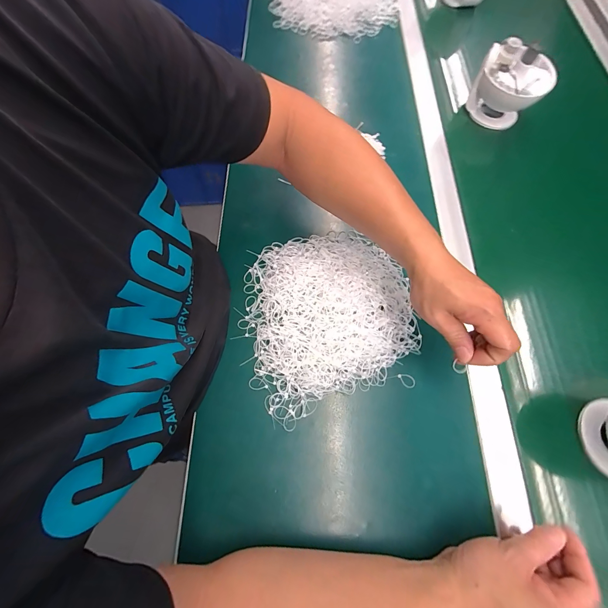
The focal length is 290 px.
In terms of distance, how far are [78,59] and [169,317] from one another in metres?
0.199

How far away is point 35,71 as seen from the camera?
0.154 metres

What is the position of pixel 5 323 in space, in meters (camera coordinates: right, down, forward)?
(-0.157, 0.010, 0.153)

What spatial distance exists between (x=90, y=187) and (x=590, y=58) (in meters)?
1.062

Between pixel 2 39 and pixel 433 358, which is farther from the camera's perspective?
pixel 433 358

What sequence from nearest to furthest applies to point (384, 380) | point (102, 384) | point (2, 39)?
point (2, 39) < point (102, 384) < point (384, 380)

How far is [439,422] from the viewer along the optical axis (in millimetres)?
358

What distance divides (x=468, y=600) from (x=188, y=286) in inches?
15.12

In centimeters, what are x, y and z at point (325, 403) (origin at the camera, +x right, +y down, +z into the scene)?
(2.7, 12.4, 36.0)

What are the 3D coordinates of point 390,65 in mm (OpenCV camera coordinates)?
(181, -499, 606)

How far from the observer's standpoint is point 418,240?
300mm

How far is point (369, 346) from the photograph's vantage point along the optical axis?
0.366m

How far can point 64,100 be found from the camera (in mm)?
165

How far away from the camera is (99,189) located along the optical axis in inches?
7.65

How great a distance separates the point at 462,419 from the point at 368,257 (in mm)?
244

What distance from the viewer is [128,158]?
8.10 inches

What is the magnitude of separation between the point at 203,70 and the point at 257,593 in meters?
0.434

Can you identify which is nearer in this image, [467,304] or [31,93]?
[31,93]

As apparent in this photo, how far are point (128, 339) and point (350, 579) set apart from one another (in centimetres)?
29.3

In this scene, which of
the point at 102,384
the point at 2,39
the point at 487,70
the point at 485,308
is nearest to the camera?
the point at 2,39

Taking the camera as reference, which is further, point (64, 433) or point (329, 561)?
point (329, 561)

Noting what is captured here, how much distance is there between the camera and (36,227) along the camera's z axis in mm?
162

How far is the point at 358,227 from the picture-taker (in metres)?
0.342
